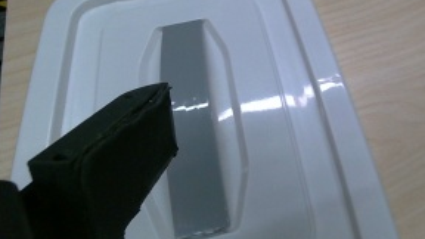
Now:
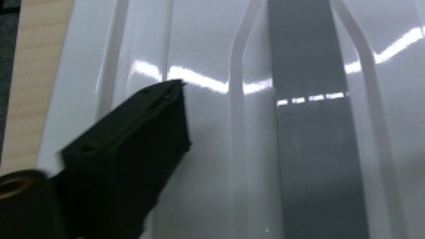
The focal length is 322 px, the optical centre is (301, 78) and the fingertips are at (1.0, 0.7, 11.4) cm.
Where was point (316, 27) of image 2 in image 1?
[192, 45]
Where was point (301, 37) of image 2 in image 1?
[181, 53]
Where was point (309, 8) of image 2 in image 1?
[189, 33]
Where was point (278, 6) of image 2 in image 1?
[169, 35]
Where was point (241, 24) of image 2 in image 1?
[144, 51]
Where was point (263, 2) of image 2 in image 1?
[160, 34]
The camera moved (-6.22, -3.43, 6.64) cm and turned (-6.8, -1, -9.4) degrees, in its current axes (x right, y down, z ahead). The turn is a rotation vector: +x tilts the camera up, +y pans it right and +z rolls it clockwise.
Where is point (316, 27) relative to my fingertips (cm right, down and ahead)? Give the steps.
Same point in image 1: (192, 45)
Lens distortion: small
Corrected for the turn = (192, 45) rotated by (6.8, 1, 9.4) degrees = (206, -11)
Disparity in x = 206 − 316 = -110 px
Pixels from centre = 206 − 301 = -95 px
Depth = (focal length × move right − pixels from centre × move ahead) ÷ disparity = (322 × (-6.22) − (-95) × 6.64) ÷ (-110) = (-2002.84 − (-630.8)) ÷ (-110) = -1372.04 ÷ (-110) = 12.5 cm
Right of the camera = (x − centre x) × depth ÷ focal length = (316 − 301) × 12.5 ÷ 322 = 0.6 cm
Down from the camera = (y − centre y) × depth ÷ focal length = (27 − 78) × 12.5 ÷ 322 = -2.0 cm
Offset = (right, down, depth) − fingertips = (0.6, -2.0, 12.5) − (1.0, 0.7, 11.4) = (-0.4, -2.7, 1.1) cm
Between the fingers? no
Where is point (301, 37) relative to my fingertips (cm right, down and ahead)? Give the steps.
Same point in image 1: (181, 53)
Lens distortion: small
Corrected for the turn = (181, 53) rotated by (6.8, 1, 9.4) degrees = (194, -5)
Disparity in x = 194 − 301 = -107 px
Pixels from centre = 194 − 301 = -107 px
Depth = (focal length × move right − pixels from centre × move ahead) ÷ disparity = (322 × (-6.22) − (-107) × 6.64) ÷ (-107) = (-2002.84 − (-710.48)) ÷ (-107) = -1292.36 ÷ (-107) = 12.1 cm
Right of the camera = (x − centre x) × depth ÷ focal length = (301 − 301) × 12.1 ÷ 322 = 0.0 cm
Down from the camera = (y − centre y) × depth ÷ focal length = (37 − 78) × 12.1 ÷ 322 = -1.5 cm
Offset = (right, down, depth) − fingertips = (0.0, -1.5, 12.1) − (1.0, 0.7, 11.4) = (-1.0, -2.2, 0.7) cm
Between the fingers? no
